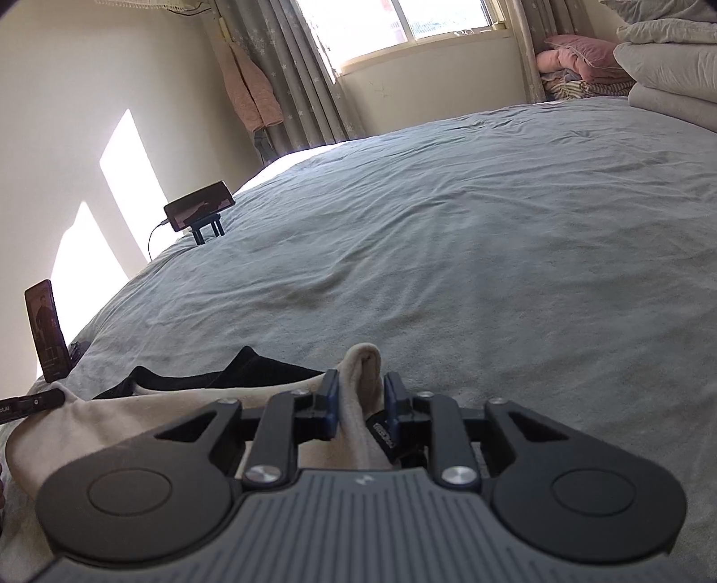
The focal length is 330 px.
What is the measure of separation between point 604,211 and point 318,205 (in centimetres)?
47.7

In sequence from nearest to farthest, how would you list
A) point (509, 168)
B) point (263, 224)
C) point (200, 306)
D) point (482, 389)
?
point (482, 389) < point (200, 306) < point (509, 168) < point (263, 224)

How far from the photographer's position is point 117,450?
53mm

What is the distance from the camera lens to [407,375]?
18.7cm

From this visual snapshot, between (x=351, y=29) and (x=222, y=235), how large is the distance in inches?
83.37

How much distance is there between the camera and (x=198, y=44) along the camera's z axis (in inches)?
67.36

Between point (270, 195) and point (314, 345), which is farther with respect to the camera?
point (270, 195)

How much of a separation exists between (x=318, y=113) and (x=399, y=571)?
2396 millimetres

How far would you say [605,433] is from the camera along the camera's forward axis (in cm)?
10.9

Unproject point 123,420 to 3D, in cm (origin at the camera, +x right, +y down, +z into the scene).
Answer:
(-16.7, 8.6, 17.8)

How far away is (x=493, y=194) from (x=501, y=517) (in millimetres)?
385

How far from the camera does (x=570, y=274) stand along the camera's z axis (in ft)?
0.67

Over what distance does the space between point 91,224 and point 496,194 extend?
1471 millimetres

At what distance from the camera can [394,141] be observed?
100.0cm

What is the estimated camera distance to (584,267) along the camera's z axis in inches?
8.12

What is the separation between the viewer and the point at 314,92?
1939 millimetres

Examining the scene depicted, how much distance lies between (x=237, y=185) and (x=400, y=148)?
1.64 m

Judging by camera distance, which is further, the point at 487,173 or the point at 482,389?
the point at 487,173

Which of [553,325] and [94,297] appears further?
[94,297]

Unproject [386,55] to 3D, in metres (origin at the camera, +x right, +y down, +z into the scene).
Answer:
(0.170, -1.655, 1.843)

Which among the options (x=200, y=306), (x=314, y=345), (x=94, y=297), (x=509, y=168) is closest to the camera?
(x=314, y=345)

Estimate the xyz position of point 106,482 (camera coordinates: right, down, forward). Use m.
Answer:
(-0.050, 0.036, 0.043)

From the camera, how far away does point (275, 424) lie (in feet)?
0.25
